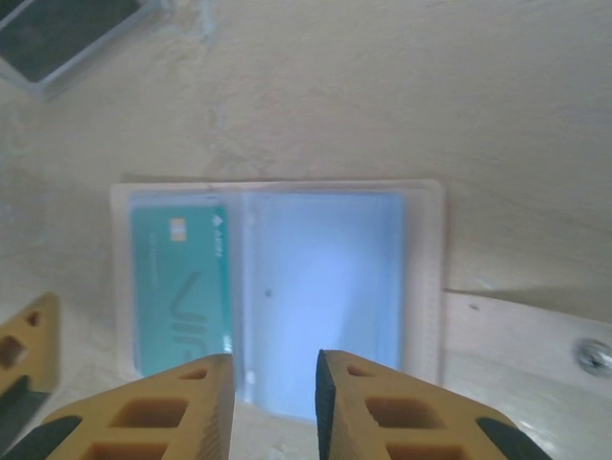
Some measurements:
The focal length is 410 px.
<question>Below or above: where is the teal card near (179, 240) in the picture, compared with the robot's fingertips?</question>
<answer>above</answer>
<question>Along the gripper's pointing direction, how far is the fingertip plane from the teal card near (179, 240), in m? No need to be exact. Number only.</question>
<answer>0.10</answer>
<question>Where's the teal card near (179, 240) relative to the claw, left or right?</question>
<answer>left</answer>
